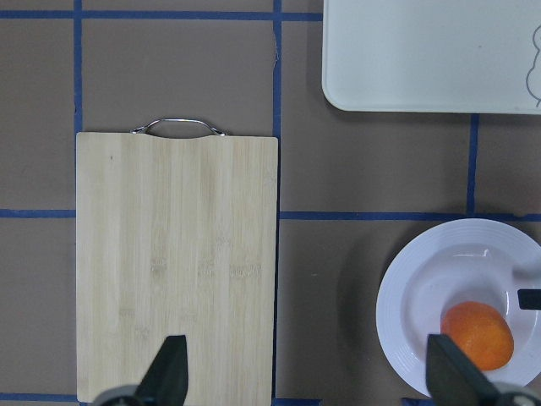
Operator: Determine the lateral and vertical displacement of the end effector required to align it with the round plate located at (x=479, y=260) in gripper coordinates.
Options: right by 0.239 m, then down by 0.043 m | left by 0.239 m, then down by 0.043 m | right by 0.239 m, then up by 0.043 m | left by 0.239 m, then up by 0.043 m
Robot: right by 0.239 m, then down by 0.043 m
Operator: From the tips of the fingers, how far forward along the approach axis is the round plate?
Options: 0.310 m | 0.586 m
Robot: 0.310 m
